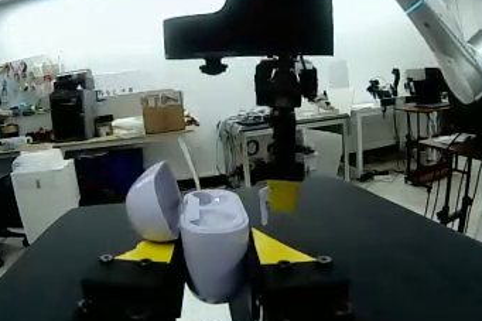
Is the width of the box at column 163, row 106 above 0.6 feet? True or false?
true
